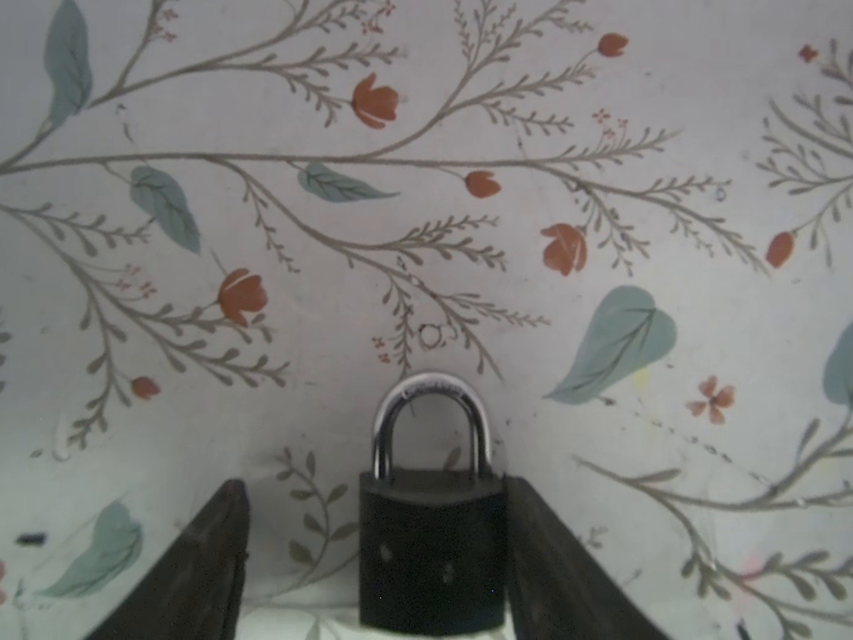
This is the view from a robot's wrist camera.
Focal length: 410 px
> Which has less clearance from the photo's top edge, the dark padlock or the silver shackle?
The silver shackle.
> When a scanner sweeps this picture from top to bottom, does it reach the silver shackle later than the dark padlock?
No.
